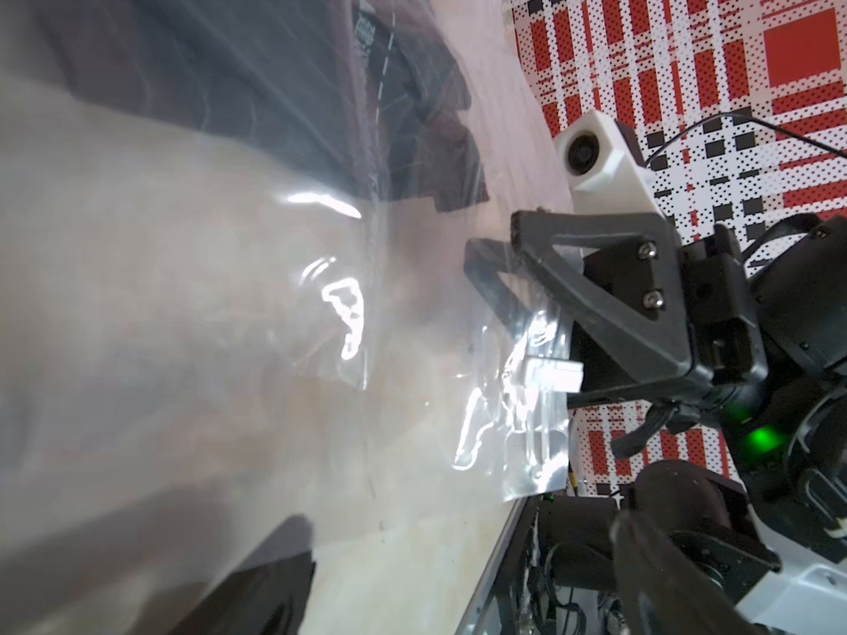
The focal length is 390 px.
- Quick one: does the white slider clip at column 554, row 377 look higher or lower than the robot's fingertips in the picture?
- Higher
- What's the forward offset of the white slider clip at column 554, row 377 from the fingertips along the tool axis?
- Approx. 0.063 m
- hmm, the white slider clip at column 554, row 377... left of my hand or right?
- Right
